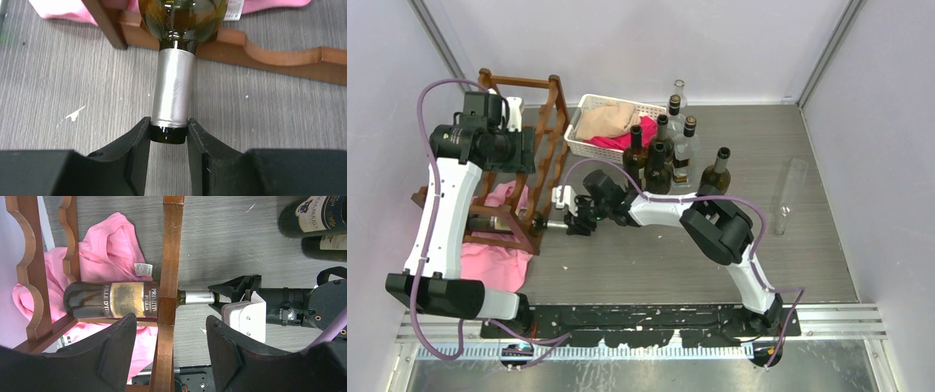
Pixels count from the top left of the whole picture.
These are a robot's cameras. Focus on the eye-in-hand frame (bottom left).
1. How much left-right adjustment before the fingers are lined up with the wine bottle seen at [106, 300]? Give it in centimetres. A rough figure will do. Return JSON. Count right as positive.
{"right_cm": -12}
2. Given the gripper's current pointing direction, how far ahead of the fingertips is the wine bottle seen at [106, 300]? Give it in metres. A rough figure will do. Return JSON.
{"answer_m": 0.12}
